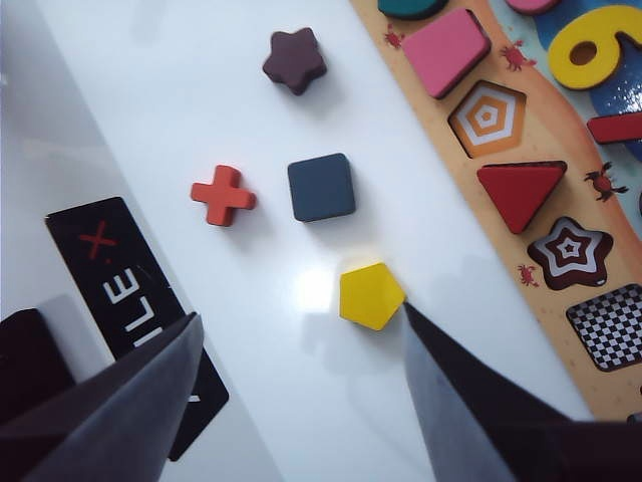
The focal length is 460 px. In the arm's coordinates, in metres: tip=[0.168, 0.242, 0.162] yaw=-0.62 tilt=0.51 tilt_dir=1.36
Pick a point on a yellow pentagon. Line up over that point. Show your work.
Yellow pentagon: pixel (373, 295)
Going straight down, the gripper lands at: (345, 297)
Offset right in the image ≈ 0.015 m
Offset up in the image ≈ 0.002 m
Image right, in the arm's axes = (cos(yaw), sin(yaw)) = (cos(-0.62), sin(-0.62)) = (0.814, -0.581)
Image up, in the arm's axes = (-sin(yaw), cos(yaw)) = (0.581, 0.814)
Move = offset right × image right + offset up × image up = 0.015 × (0.814, -0.581) + 0.002 × (0.581, 0.814) = (0.013, -0.007) m
Goal = tip + move = (0.168, 0.242) + (0.013, -0.007) = (0.181, 0.235) m
Distance to move = √(0.013² + (-0.007)²) = 0.015 m
Already lined up (within 0.02 m)? 0.015 < 0.02, so yes
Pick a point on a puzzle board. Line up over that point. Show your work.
Puzzle board: pixel (554, 135)
Going straight down, the gripper lands at: (345, 297)
Offset right in the image ≈ 0.092 m
Offset up in the image ≈ 0.081 m
Image right, in the arm's axes = (cos(yaw), sin(yaw)) = (cos(-0.62), sin(-0.62)) = (0.814, -0.581)
Image up, in the arm's axes = (-sin(yaw), cos(yaw)) = (0.581, 0.814)
Move = offset right × image right + offset up × image up = 0.092 × (0.814, -0.581) + 0.081 × (0.581, 0.814) = (0.122, 0.012) m
Goal = tip + move = (0.168, 0.242) + (0.122, 0.012) = (0.290, 0.254) m
Distance to move = √(0.122² + 0.012²) = 0.123 m
Already lined up (within 0.02 m)? 0.123 ≥ 0.02, so no
